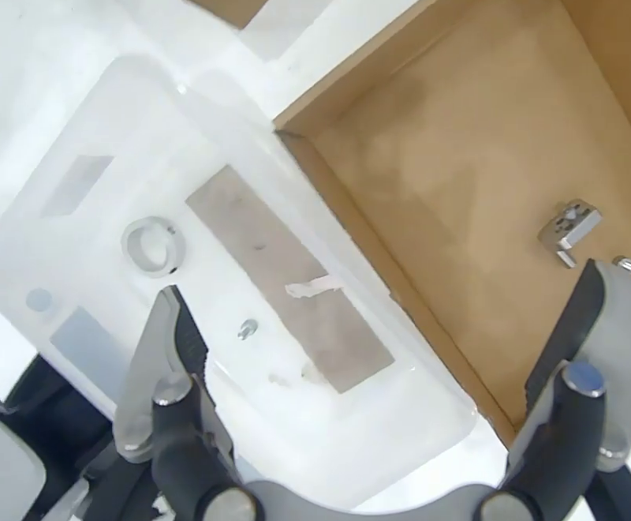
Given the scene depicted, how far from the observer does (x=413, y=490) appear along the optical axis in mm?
353

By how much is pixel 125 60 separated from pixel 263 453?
1.127 ft

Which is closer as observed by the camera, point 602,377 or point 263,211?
point 602,377

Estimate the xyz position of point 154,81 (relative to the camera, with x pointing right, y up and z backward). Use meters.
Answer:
(-0.089, 0.102, -0.222)

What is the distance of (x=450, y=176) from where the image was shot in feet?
0.90

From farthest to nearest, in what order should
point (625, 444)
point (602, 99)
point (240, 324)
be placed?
point (240, 324), point (602, 99), point (625, 444)

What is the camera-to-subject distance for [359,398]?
33.8cm

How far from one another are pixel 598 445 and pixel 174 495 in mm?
80

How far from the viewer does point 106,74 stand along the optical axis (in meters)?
0.21

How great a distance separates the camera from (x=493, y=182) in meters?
0.27

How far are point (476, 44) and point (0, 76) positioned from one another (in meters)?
0.38

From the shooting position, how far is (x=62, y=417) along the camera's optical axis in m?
0.78

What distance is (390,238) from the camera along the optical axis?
11.52 inches

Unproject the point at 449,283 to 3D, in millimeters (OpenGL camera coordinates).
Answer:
(112, -18, -292)

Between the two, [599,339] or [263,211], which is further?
[263,211]

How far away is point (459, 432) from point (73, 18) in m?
0.41

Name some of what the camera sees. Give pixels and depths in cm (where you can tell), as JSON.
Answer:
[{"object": "brown cardboard strip", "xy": [286, 276], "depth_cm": 32.2}, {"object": "small metal bracket", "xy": [570, 230], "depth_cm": 24.5}, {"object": "white ring", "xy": [151, 244]}, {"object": "small metal clip", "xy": [247, 329], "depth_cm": 34.2}, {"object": "tiny screw", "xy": [627, 265]}, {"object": "clear plastic tray", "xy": [83, 126]}]

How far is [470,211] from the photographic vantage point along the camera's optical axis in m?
0.28
